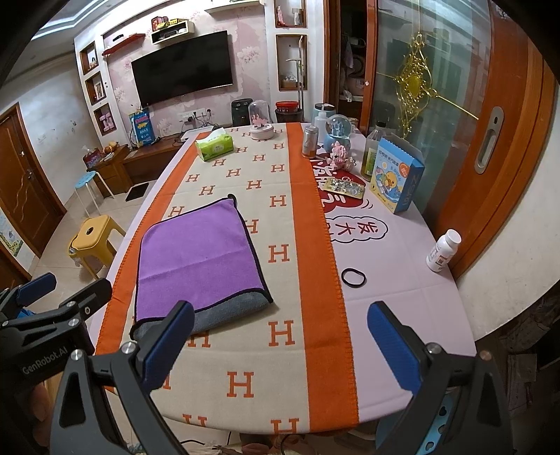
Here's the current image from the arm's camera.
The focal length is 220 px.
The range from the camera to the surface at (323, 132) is 76 cm.
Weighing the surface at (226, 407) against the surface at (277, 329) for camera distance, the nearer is the surface at (226, 407).
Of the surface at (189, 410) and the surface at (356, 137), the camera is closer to the surface at (189, 410).
